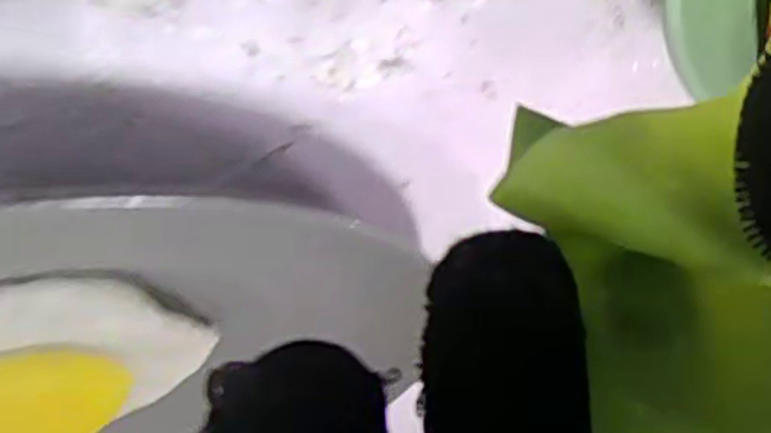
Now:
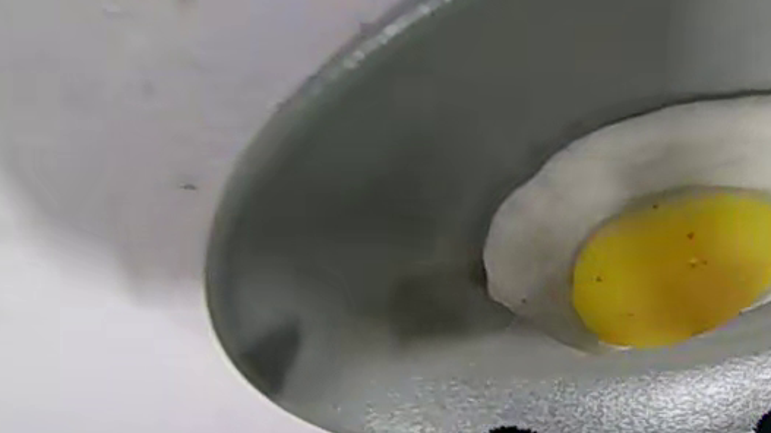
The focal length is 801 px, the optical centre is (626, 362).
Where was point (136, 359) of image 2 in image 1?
out of view
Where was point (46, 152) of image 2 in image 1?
out of view
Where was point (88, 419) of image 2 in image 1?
out of view
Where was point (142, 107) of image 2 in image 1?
out of view
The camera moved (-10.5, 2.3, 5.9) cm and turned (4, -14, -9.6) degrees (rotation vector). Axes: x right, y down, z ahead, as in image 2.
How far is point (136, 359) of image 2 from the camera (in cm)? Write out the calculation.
Match in image 1: out of view, so can't triangulate
Depth ≈ 16.3 cm
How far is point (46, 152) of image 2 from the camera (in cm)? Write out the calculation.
Match in image 1: out of view, so can't triangulate
Depth ≈ 11.1 cm
